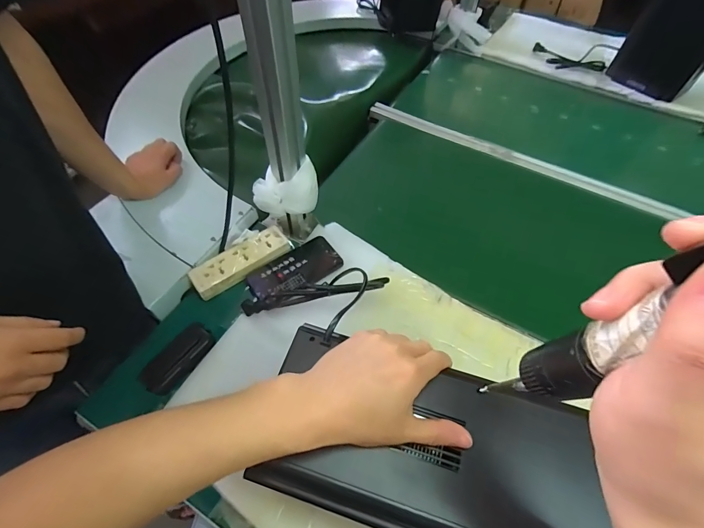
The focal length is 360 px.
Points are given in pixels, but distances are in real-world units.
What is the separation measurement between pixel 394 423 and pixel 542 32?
4.661 feet

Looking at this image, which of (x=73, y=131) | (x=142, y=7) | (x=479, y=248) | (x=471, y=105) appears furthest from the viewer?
(x=142, y=7)

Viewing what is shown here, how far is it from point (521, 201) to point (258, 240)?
574mm

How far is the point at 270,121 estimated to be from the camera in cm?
46.3

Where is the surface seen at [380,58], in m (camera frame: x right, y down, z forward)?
(0.084, -0.615, 1.063)

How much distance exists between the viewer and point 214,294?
585 millimetres

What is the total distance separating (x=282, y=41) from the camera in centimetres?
38.5

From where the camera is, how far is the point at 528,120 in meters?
0.997

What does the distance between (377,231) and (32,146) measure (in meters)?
0.583

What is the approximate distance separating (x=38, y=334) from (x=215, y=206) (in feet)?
1.250

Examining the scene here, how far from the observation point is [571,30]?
1.199 metres

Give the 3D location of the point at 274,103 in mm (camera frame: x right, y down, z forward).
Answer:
(-95, -196, 434)

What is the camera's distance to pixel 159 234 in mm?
671

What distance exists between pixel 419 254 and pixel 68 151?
64.9 cm

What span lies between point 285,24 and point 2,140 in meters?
0.324

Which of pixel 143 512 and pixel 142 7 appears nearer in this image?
pixel 143 512

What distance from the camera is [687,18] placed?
2.818 feet

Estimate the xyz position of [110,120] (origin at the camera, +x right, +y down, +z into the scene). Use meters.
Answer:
(-0.544, -0.325, 0.802)

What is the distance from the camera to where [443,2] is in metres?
1.060

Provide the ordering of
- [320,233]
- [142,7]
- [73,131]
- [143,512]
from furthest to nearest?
[142,7], [320,233], [73,131], [143,512]

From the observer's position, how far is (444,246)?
32.08 inches

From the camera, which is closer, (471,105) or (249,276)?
(249,276)

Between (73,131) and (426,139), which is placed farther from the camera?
(426,139)
